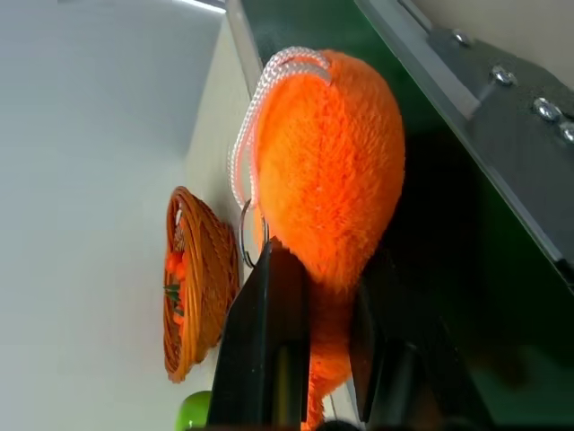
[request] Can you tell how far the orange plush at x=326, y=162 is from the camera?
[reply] It's 2.7in away.
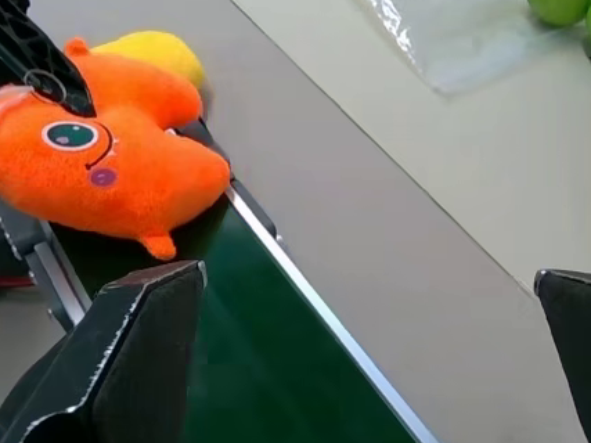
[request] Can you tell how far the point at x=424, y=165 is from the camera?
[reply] It's 15.0in away.
